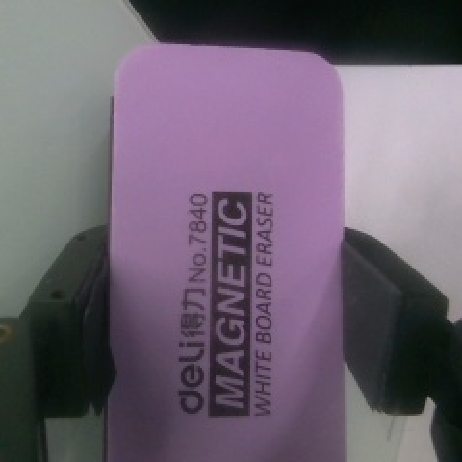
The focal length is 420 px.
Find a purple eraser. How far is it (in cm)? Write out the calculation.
Location: (228, 168)
Opposite edges: (110, 254), (339, 254)
Apparent size = 339 - 110 = 229 px
Physical size ≈ 4.4 cm
Distance from the camera = focal length × physical size / apparent size = 420 × 4.4 / 229 = 8.1 cm
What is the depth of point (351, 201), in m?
0.328
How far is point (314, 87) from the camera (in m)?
0.081
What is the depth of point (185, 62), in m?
0.078
